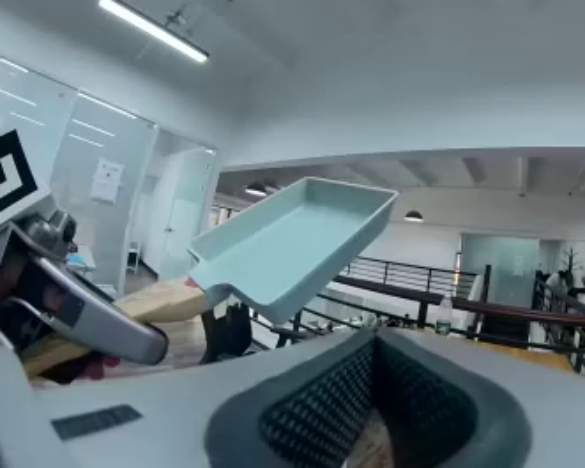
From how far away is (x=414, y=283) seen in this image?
6.614m

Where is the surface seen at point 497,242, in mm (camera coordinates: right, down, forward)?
(5124, 386, 5478)

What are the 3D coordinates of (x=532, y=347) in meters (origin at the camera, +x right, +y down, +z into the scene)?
(1.458, 0.813, 1.218)

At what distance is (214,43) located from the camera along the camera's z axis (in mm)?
3194

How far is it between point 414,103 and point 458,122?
487mm

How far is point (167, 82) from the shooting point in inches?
129.44

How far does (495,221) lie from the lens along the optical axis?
5321 millimetres

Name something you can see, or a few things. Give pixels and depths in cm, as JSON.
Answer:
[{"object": "pan", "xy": [285, 237], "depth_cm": 34.0}]

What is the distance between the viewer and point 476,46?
62.78 inches

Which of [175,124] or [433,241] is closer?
[175,124]

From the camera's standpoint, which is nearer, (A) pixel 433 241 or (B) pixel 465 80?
(B) pixel 465 80

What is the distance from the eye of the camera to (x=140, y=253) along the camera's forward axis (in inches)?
208.29

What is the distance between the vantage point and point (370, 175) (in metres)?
6.346

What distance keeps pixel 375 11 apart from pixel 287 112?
162.2 cm

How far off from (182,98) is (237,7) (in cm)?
140.6

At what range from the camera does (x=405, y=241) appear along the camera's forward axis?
6.840m

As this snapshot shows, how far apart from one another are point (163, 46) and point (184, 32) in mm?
409
